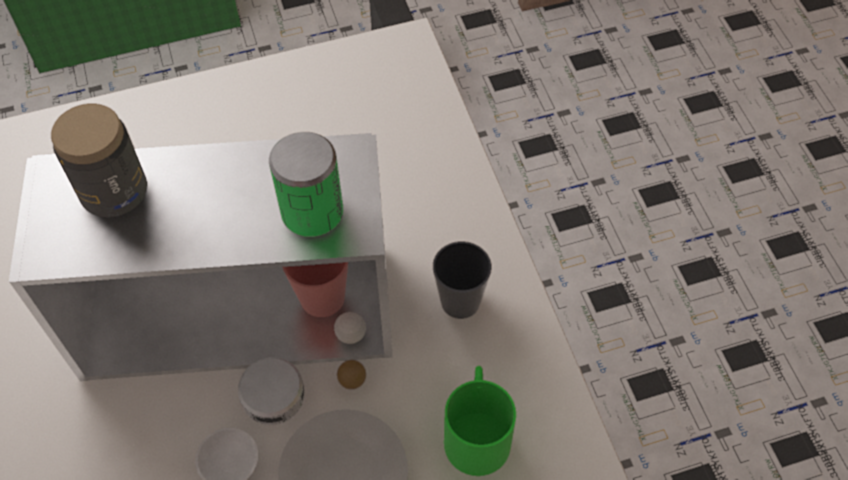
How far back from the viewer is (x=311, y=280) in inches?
57.11

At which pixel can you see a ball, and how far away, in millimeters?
(350, 327), 1374 millimeters

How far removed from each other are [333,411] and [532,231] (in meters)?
1.345

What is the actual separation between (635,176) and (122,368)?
5.449ft

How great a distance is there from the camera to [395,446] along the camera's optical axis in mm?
1326

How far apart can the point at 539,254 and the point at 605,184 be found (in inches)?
11.09

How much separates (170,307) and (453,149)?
0.489 m

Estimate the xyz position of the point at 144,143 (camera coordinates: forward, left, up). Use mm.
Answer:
(1604, 436, 151)

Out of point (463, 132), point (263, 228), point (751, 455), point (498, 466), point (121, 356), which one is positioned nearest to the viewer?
point (263, 228)

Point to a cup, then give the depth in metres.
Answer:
(461, 274), 1.443 metres

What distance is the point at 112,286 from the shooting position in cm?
145.7

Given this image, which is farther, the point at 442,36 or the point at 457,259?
the point at 442,36

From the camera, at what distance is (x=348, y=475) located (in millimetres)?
1315

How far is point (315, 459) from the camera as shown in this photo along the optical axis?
4.354ft

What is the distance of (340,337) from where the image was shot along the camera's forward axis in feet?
4.535

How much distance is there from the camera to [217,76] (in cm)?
167.5

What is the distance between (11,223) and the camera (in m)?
1.528

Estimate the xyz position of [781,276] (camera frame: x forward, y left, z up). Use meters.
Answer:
(2.537, -0.882, -0.090)

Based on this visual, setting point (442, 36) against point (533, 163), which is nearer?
point (533, 163)
